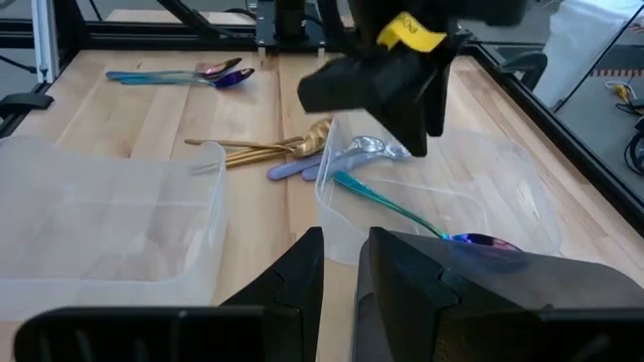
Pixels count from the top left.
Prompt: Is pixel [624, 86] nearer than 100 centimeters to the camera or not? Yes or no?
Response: No.

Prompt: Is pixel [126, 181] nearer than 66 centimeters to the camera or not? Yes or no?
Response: Yes.

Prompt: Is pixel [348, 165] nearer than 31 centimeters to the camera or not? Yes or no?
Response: No.

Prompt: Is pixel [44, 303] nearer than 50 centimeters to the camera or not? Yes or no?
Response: Yes.

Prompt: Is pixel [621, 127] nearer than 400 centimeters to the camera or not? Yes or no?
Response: Yes.

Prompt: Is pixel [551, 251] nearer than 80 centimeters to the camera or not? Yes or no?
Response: Yes.

